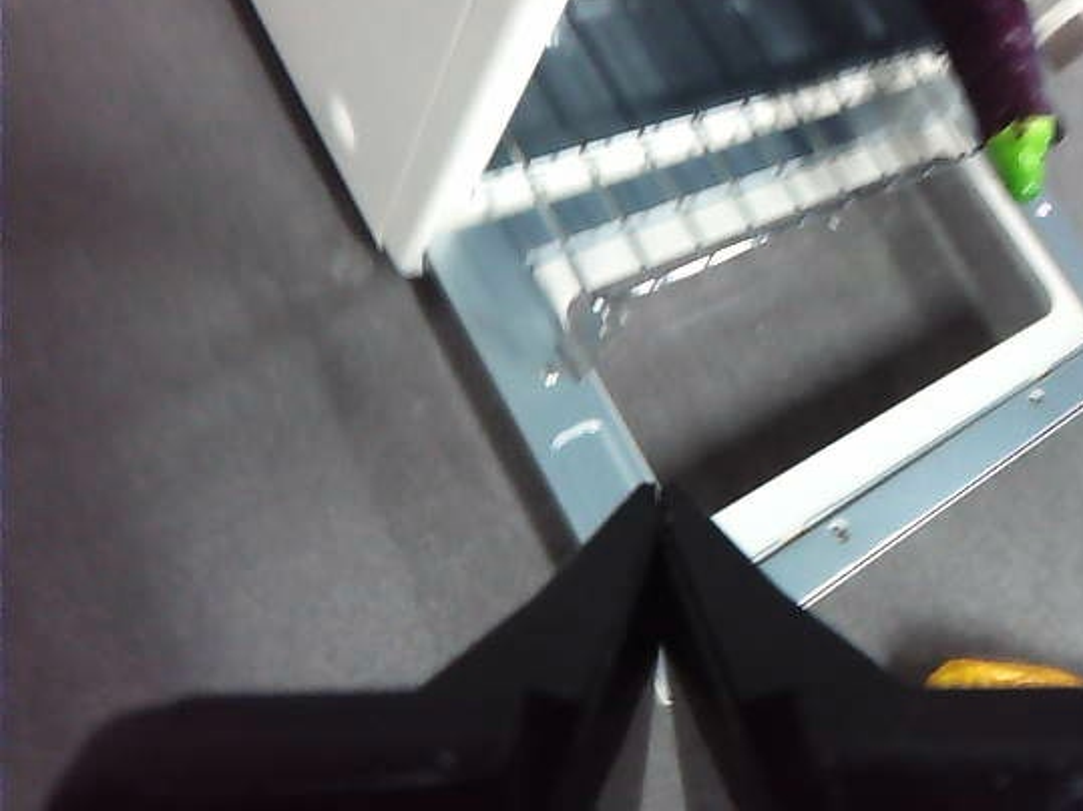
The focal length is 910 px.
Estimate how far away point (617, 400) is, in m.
0.349
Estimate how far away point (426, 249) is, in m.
0.297
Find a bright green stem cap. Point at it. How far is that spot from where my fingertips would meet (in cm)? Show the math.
Where the fingertips would meet: pixel (665, 549), depth ≈ 12.3 cm
Bright green stem cap: pixel (1015, 149), depth ≈ 35.0 cm
Ahead = object depth − fingertip depth = 35.0 − 12.3 = 22.7 cm
Right of the fingertips ≈ 13.5 cm
Down from the fingertips ≈ -9.9 cm
Total distance = √(ahead² + right² + down²) = √(22.7² + 13.5² + (-9.9)²) = 28.2 cm
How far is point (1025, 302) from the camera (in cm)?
43.1
